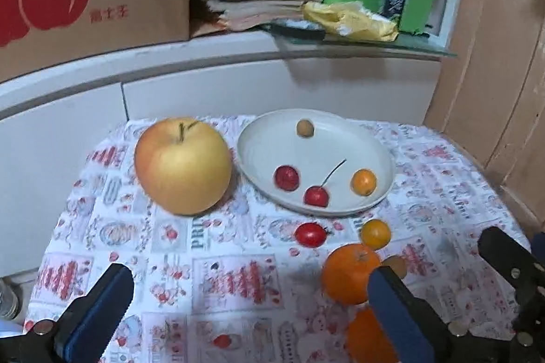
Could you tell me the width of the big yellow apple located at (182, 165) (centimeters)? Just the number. 9.0
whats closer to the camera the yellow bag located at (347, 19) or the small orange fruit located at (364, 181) small orange fruit
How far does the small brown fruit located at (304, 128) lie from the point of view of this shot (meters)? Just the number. 0.376
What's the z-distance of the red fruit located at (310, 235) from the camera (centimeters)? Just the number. 25.1
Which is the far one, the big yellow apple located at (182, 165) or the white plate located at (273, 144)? white plate
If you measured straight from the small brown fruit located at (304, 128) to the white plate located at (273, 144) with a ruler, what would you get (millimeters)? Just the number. 52
